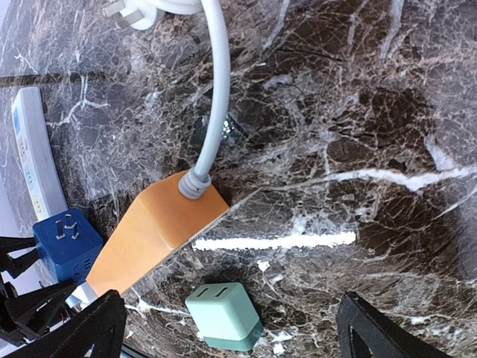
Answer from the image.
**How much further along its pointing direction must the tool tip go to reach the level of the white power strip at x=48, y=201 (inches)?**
6.3 in

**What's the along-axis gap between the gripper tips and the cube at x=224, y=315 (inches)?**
1.2 in

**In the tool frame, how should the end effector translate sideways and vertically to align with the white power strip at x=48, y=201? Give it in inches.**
left: 9.0 in, down: 2.0 in

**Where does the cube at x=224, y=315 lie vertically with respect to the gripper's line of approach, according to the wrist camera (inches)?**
down: 2.0 in

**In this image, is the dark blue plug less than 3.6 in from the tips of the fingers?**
no

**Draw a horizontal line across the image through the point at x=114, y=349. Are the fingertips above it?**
yes

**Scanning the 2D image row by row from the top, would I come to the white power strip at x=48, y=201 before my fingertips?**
yes

